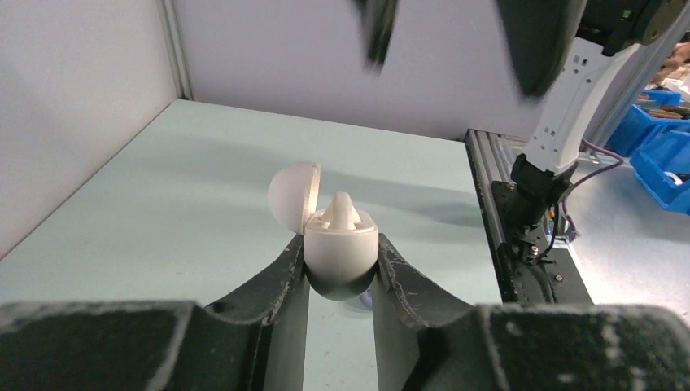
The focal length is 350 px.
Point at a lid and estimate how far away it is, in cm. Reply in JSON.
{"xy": [294, 195], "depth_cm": 11.6}
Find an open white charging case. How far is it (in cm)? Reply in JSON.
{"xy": [342, 248], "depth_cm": 10.3}
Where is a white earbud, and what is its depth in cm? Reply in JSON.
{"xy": [340, 213], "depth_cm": 10.8}
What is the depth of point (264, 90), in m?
0.869
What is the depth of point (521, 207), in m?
0.602
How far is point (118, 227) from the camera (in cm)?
53.7
